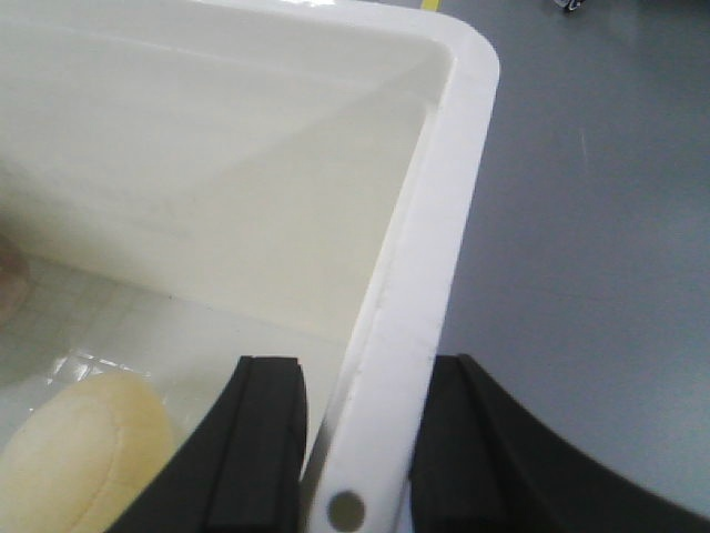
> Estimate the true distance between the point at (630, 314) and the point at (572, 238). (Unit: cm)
24.0 cm
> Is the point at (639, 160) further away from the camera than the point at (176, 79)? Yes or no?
Yes
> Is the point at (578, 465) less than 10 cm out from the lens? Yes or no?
Yes
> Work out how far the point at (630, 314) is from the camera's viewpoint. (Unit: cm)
122.3 cm
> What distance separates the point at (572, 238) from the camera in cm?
137.7 cm
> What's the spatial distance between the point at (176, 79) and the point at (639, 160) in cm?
161.5 cm
